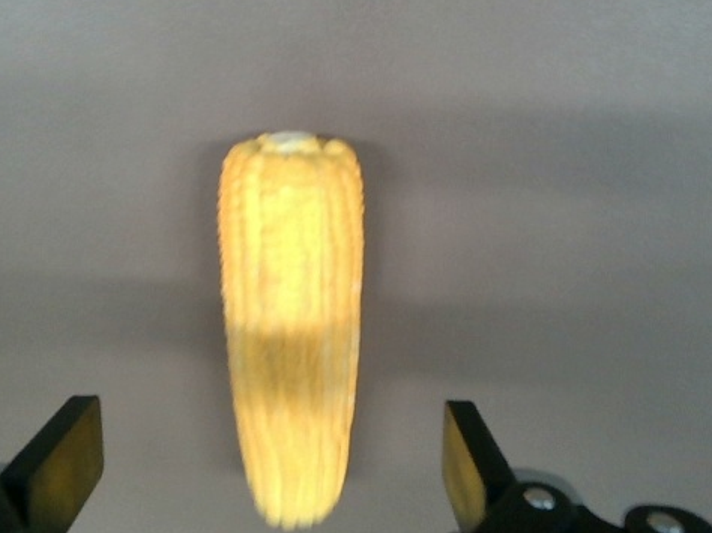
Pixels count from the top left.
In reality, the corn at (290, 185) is 4.8 centimetres wide.
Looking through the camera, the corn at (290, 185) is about 18.6 centimetres away.
